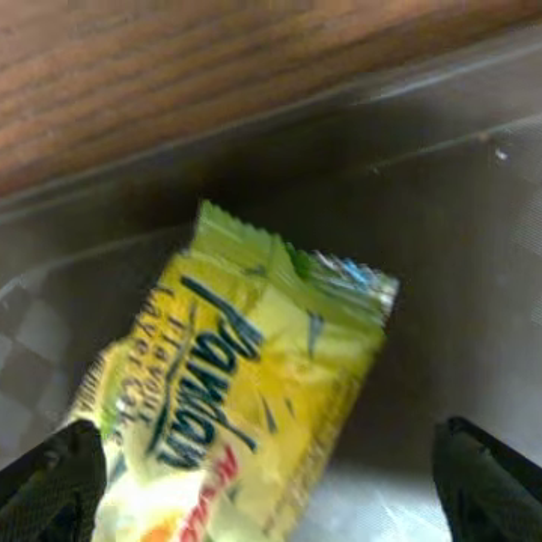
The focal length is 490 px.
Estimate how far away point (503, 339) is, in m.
0.106
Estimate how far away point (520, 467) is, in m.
0.072
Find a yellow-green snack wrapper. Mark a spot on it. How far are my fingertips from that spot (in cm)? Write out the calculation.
Where the fingertips would meet: pixel (259, 445), depth: about 9.5 cm
Yellow-green snack wrapper: pixel (246, 384), depth: about 9.8 cm
Ahead = object depth - fingertip depth = 9.8 - 9.5 = 0.3 cm
Right of the fingertips: about -0.3 cm
Down from the fingertips: about -1.1 cm
Distance = sqrt(ahead^2 + right^2 + down^2) = sqrt(0.3^2 + (-0.3)^2 + (-1.1)^2) = 1.2 cm
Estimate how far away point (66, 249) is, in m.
0.114
